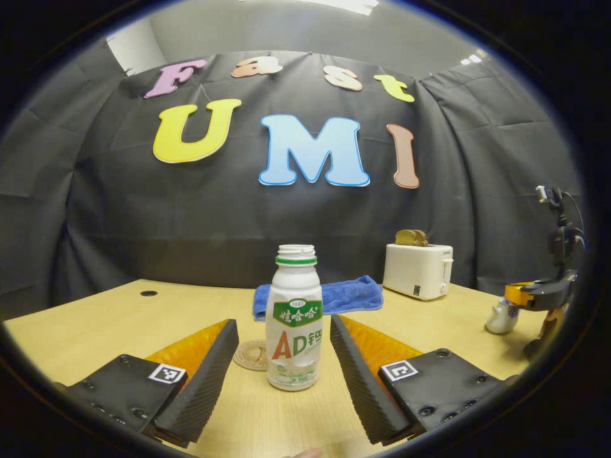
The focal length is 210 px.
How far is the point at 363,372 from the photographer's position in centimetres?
7.4

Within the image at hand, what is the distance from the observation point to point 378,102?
2.360 feet

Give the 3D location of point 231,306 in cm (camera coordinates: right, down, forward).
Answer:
(-20.0, 24.3, 50.3)

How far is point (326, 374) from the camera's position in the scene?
0.230 meters

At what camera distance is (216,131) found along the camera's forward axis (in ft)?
2.004

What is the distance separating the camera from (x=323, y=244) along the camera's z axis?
66.8 centimetres

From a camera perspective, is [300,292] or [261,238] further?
[261,238]

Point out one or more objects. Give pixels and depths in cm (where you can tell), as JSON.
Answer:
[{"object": "light panel", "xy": [332, 0]}, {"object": "teapot", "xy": [501, 315]}, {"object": "blue towel", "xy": [345, 295], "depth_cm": 52.6}, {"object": "water bottle", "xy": [294, 318]}, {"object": "coaster", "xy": [252, 354], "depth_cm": 27.6}, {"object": "worktop", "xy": [94, 325]}]

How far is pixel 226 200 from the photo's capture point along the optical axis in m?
0.624

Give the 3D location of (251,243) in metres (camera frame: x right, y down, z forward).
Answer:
(-0.173, 0.052, 0.640)

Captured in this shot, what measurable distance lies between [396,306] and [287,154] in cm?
62.2

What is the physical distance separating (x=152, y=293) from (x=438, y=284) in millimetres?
897

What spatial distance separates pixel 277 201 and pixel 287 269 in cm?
47.4

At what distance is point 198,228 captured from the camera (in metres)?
0.614

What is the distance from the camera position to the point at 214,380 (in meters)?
0.071

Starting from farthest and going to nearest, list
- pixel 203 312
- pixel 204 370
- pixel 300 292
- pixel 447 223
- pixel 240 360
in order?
pixel 447 223 > pixel 203 312 > pixel 240 360 > pixel 300 292 > pixel 204 370

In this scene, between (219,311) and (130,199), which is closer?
(219,311)

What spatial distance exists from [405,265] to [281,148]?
1.917 feet
